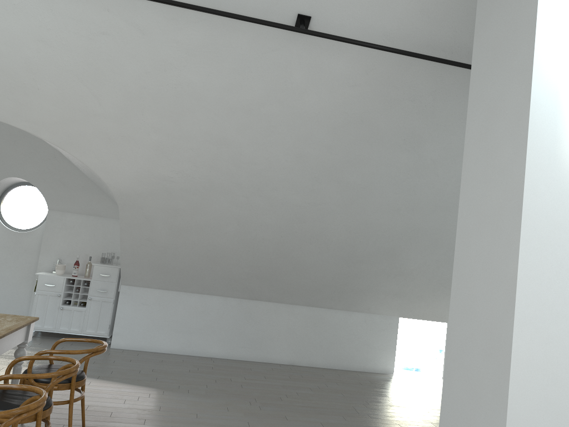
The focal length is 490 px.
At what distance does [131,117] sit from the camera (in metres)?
4.95

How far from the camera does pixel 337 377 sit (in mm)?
7177

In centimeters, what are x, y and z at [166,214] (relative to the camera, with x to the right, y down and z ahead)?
(-145, 19, 606)

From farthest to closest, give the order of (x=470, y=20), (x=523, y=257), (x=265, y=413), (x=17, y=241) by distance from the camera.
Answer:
(x=17, y=241), (x=265, y=413), (x=470, y=20), (x=523, y=257)

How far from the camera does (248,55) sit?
4.45 m

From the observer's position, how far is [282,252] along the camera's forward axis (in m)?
6.66

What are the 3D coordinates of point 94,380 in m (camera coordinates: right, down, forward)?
(-2.11, 2.02, 5.46)

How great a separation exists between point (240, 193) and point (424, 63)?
2.51 m

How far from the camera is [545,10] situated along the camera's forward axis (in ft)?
9.87

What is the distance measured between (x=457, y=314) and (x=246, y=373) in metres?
4.06

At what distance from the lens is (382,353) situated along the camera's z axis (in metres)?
7.88

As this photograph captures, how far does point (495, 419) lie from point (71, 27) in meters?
4.33

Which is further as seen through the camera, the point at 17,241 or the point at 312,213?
the point at 17,241

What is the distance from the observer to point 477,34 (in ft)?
12.0

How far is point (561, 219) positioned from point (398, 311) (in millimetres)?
5226

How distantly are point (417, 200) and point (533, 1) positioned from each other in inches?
123

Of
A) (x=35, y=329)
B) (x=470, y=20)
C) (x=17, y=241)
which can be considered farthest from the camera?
(x=17, y=241)

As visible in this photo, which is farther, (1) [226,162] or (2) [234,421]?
(1) [226,162]

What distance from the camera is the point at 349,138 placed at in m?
5.18

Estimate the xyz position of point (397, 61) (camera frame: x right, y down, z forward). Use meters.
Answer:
(1.03, -1.25, 4.51)

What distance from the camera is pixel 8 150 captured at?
23.1 ft

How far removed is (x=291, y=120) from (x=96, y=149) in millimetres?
2110

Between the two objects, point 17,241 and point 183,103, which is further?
point 17,241
